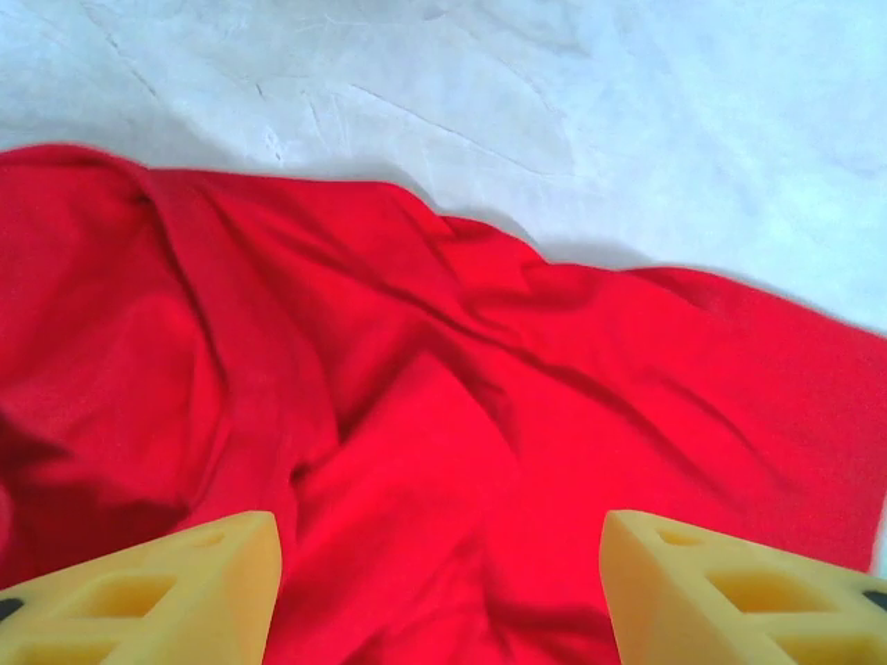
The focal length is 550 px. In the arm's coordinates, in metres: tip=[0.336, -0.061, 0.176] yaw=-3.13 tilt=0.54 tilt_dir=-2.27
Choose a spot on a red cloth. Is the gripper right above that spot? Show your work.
Red cloth: at (349, 360)
Spot straight below the gripper: (311, 403)
Gap right in the picture ≈ 0.017 m
Gap up in the picture ≈ 0.016 m
Picture right, in the arm's axes = (cos(yaw), sin(yaw)) = (cos(-3.13), sin(-3.13)) = (-1.000, -0.012)
Picture up, in the arm's axes = (-sin(yaw), cos(yaw)) = (0.012, -1.000)
Move = gap right * picture right + gap up * picture up = 0.017 * (-1.000, -0.012) + 0.016 * (0.012, -1.000) = (-0.017, -0.016) m
New position = tip + move = (0.336, -0.061) + (-0.017, -0.016) = (0.319, -0.077) m
Length of the move = sqrt((-0.017)^2 + (-0.016)^2) = 0.023 m
Lined up (within 0.02 m)? 0.023 >= 0.02, so no
